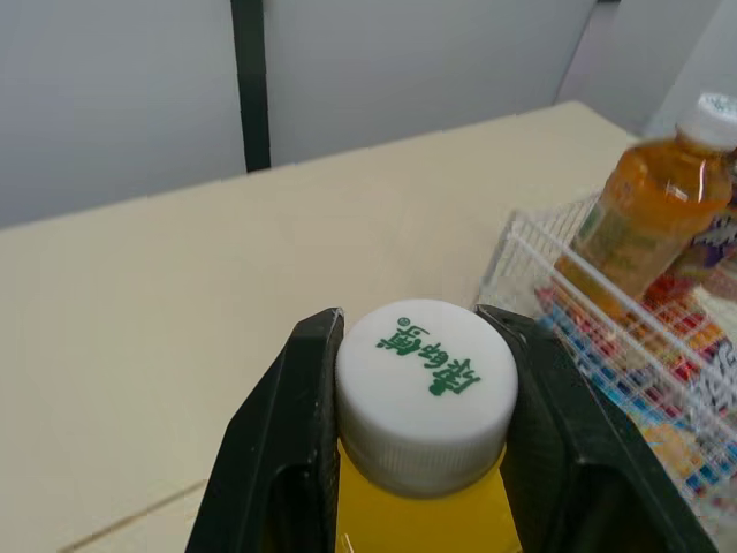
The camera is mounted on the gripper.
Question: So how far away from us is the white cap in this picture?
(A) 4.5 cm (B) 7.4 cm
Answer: B

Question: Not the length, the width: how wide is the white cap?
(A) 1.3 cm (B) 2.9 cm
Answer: B

